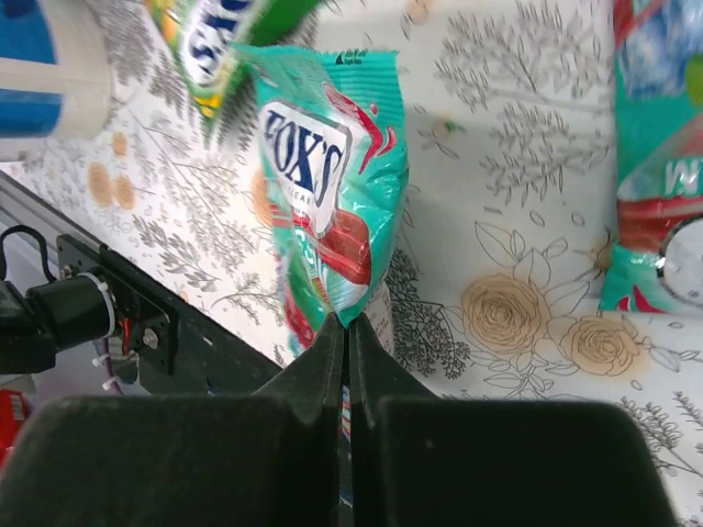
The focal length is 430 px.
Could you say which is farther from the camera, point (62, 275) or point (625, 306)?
point (62, 275)

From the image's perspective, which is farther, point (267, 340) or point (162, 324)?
point (162, 324)

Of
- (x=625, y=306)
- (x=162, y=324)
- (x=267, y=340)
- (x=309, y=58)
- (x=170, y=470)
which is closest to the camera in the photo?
(x=170, y=470)

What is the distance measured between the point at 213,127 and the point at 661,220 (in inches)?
8.83

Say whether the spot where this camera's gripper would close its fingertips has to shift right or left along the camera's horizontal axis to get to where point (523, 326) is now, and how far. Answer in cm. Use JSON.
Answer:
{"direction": "right", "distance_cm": 7.9}

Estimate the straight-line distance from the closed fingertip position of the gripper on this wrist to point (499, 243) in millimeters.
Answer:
85

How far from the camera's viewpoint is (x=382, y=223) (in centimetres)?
11.2

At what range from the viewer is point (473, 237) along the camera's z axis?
0.648 feet

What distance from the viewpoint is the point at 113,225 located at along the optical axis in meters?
0.383

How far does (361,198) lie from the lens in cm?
11.4

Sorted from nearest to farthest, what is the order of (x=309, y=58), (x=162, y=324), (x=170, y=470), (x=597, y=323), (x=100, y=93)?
(x=170, y=470) → (x=309, y=58) → (x=597, y=323) → (x=100, y=93) → (x=162, y=324)

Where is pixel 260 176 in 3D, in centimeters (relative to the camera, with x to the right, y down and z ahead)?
(-5.6, -5.7, 26.5)

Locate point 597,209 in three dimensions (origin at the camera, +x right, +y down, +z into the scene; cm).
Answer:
(9.5, -2.3, 16.7)

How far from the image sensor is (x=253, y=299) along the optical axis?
0.297 metres

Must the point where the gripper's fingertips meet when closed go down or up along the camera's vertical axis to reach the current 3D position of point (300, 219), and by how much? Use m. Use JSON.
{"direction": "up", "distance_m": 0.034}

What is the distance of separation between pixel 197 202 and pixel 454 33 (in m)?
0.206

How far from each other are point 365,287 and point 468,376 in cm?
12.1

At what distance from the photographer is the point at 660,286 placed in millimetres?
140

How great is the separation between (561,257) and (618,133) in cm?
5.3

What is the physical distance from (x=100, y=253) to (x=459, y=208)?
36.9cm

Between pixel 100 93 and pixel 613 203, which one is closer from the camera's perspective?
pixel 613 203

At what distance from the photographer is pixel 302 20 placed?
0.220 metres

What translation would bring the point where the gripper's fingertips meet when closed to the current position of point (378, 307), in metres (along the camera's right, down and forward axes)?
(0.011, -0.005, 0.000)

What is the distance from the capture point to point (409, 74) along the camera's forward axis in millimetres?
196

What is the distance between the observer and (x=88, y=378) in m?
0.513

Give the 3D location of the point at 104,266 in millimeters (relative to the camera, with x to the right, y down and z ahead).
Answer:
(-235, -2, 407)

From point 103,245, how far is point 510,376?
0.386m
